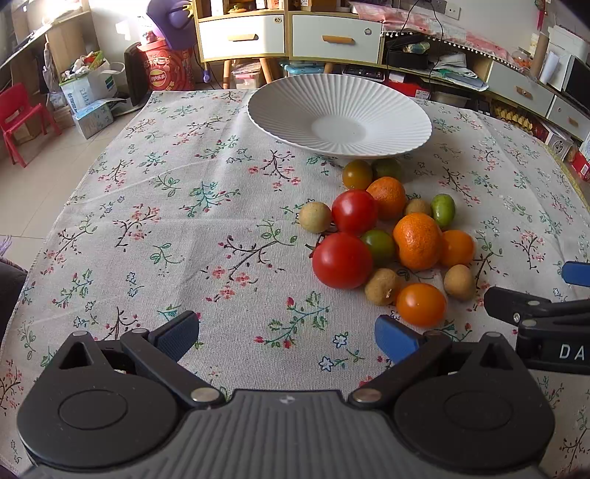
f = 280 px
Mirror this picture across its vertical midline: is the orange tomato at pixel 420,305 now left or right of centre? left
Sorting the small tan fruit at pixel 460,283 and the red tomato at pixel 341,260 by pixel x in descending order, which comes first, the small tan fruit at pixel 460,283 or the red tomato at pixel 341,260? the small tan fruit
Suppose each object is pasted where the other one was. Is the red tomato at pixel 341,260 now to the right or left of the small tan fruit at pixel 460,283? right
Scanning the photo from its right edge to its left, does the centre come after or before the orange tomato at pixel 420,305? after
